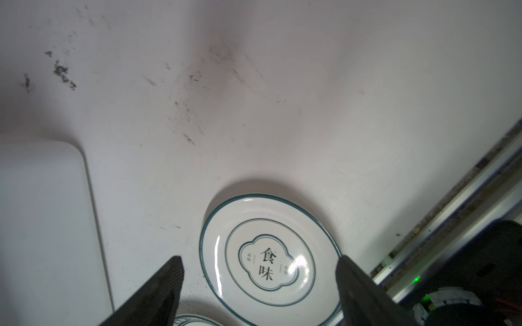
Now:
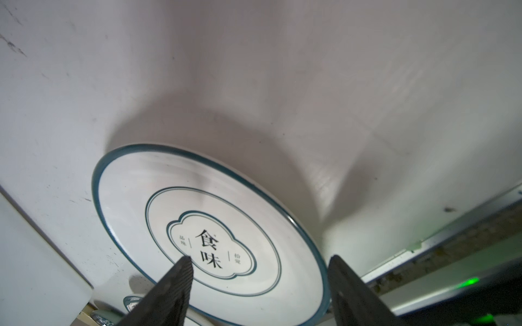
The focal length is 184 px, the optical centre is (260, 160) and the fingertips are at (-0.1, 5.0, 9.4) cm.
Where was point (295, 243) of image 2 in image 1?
[329, 254]
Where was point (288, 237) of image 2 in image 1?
[324, 249]
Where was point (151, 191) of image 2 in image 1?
[237, 223]
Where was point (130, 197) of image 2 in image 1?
[222, 229]
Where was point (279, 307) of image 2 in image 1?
[310, 311]
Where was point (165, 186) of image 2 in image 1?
[248, 219]
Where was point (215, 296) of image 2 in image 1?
[261, 308]
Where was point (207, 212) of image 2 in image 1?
[275, 234]
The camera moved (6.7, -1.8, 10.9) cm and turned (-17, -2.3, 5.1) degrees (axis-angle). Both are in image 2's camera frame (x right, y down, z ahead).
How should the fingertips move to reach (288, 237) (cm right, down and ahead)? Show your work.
Match in image 1: (324, 249)
Lens distortion: small, but non-square pixels can throw off triangulation
Estimated depth: about 10.5 cm
Right of the camera: about 1.6 cm
Down from the camera: about 4.1 cm
Offset = (right, down, depth) - fingertips = (1.6, 4.1, 10.5) - (-0.1, 5.0, 9.4) = (1.7, -0.9, 1.1) cm
Between the fingers? maybe
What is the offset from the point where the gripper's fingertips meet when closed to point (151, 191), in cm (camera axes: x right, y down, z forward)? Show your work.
Match in image 1: (237, 223)
Lens distortion: small
Corrected for the turn = (237, 223) rotated by (17, 2.3, -5.1) degrees = (249, 167)
Disparity in x = 249 - 151 = 98 px
Pixels from centre = 249 - 260 = -11 px
Depth = (focal length * move right - pixels from centre * move ahead) / disparity = (184 * 6.7 - (-11) * 10.9) / 98 = (1232.8 - (-119.9)) / 98 = 1352.7 / 98 = 13.8 cm
Right of the camera = (x - centre x) * depth / focal length = (151 - 260) * 13.8 / 184 = -8.2 cm
Down from the camera = (y - centre y) * depth / focal length = (191 - 160) * 13.8 / 184 = 2.3 cm
Offset = (right, down, depth) - fingertips = (-8.2, 2.3, 13.8) - (-0.1, 5.0, 9.4) = (-8.1, -2.7, 4.4) cm
Between the fingers? no
